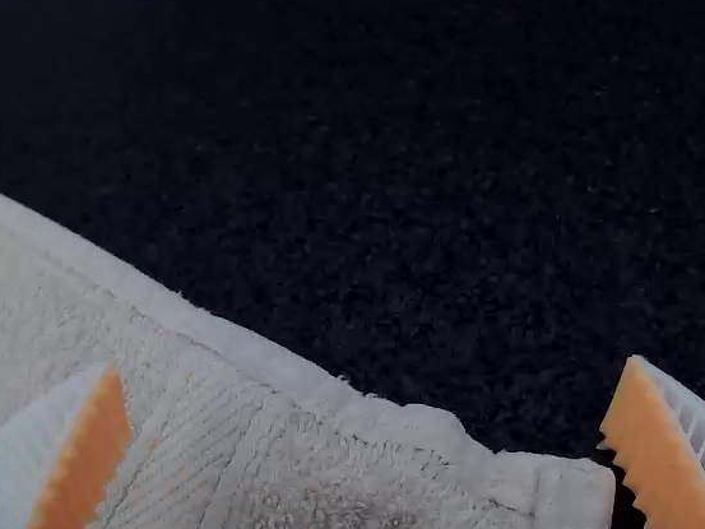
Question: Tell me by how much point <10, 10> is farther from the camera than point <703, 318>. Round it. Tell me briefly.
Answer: 16 cm.

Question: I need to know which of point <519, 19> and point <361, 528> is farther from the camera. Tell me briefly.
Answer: Looks like point <519, 19>.

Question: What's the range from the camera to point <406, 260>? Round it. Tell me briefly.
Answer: 14 cm.

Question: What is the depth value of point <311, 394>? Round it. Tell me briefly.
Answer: About 12 cm from the camera.

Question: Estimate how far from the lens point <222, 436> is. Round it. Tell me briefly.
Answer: About 12 cm from the camera.

